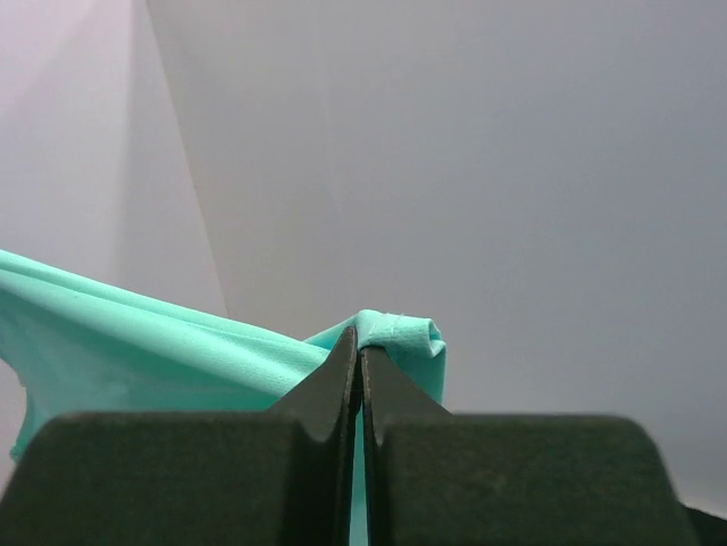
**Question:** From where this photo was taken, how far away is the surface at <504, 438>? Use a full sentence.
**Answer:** The z-distance from the camera to the surface at <504, 438> is 0.032 meters.

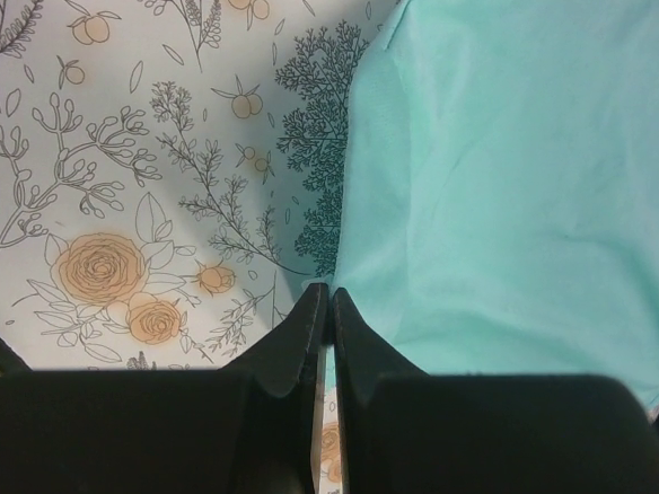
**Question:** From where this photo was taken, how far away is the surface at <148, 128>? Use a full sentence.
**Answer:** The z-distance from the camera to the surface at <148, 128> is 0.197 meters.

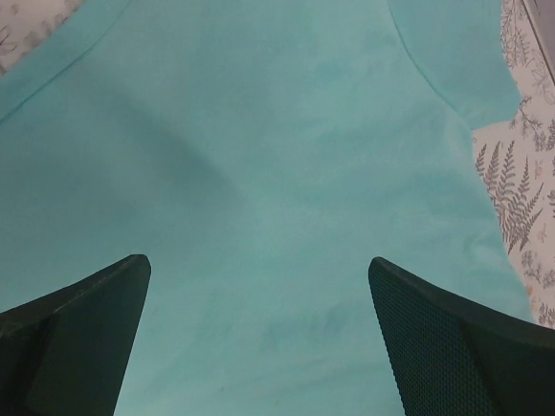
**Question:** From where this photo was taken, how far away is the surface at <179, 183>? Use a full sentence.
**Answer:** The z-distance from the camera to the surface at <179, 183> is 0.219 meters.

